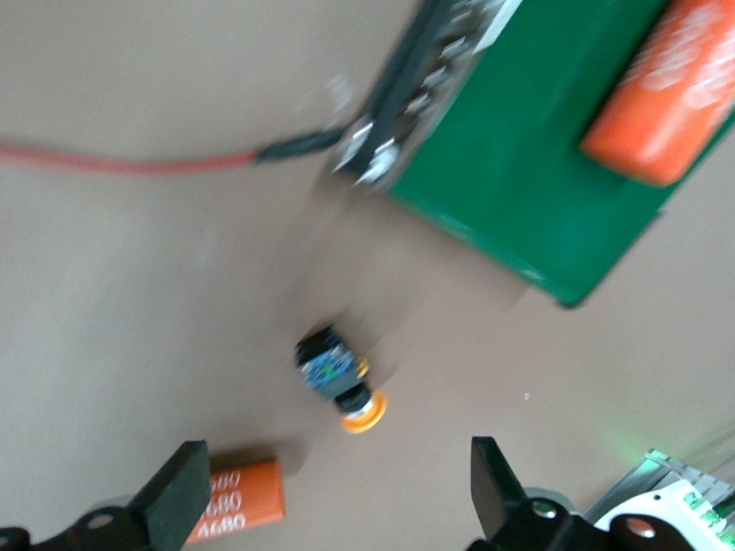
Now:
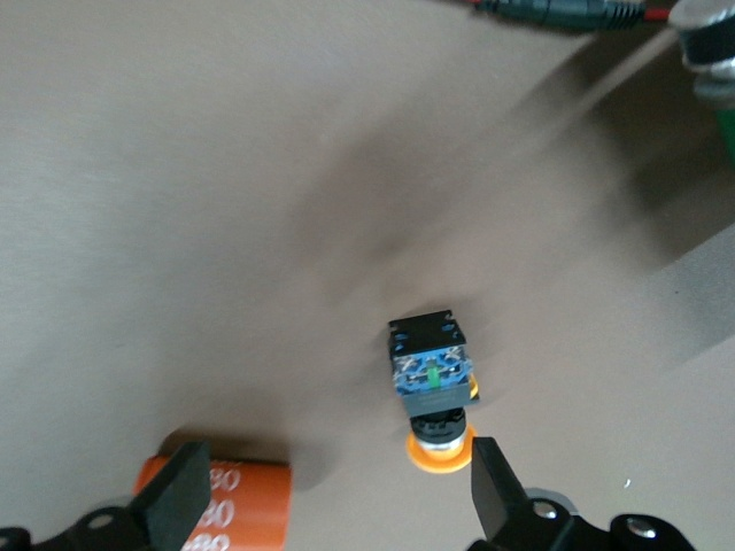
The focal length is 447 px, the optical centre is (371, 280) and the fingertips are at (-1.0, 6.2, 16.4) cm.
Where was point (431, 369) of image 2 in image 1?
[325, 367]
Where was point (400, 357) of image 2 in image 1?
[302, 366]
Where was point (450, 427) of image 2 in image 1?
[358, 398]
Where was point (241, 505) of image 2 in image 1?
[246, 493]
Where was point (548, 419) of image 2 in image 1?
[440, 371]
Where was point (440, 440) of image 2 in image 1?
[355, 408]
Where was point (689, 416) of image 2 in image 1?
[542, 337]
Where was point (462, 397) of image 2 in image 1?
[353, 378]
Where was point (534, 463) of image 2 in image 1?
[448, 403]
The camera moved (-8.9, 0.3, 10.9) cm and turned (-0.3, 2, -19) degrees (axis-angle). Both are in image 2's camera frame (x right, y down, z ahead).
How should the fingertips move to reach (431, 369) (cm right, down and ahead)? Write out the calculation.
In image 1: (325, 367)
Lens distortion: small
With the camera's turn undone = (325, 367) rotated by (0.3, -2, 19) degrees = (284, 343)
Disparity in x = 284 − 431 = -147 px
Pixels from centre = 284 − 371 = -87 px
Depth = (focal length × move right − pixels from centre × move ahead) / disparity = (447 × (-8.9) − (-87) × 10.9) / (-147) = (-3978.3 − (-948.3)) / (-147) = -3030 / (-147) = 20.6 cm
Right of the camera = (x − centre x) × depth / focal length = (431 − 371) × 20.6 / 447 = 2.8 cm
Down from the camera = (y − centre y) × depth / focal length = (369 − 280) × 20.6 / 447 = 4.1 cm
From the fingertips = (right, down, depth) − fingertips = (2.8, 4.1, 20.6) − (-1.0, 6.2, 16.4) = (3.8, -2.1, 4.2) cm
Between the fingers? no
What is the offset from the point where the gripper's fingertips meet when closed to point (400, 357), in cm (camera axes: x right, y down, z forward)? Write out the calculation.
In image 1: (302, 366)
Lens distortion: small
With the camera's turn undone = (302, 366) rotated by (0.3, -2, 19) degrees = (262, 334)
Disparity in x = 262 − 400 = -138 px
Pixels from centre = 262 − 371 = -109 px
Depth = (focal length × move right − pixels from centre × move ahead) / disparity = (447 × (-8.9) − (-109) × 10.9) / (-138) = (-3978.3 − (-1188.1)) / (-138) = -2790.2 / (-138) = 20.2 cm
Right of the camera = (x − centre x) × depth / focal length = (400 − 371) × 20.2 / 447 = 1.3 cm
Down from the camera = (y − centre y) × depth / focal length = (357 − 280) × 20.2 / 447 = 3.5 cm
From the fingertips = (right, down, depth) − fingertips = (1.3, 3.5, 20.2) − (-1.0, 6.2, 16.4) = (2.3, -2.7, 3.8) cm
Between the fingers? no
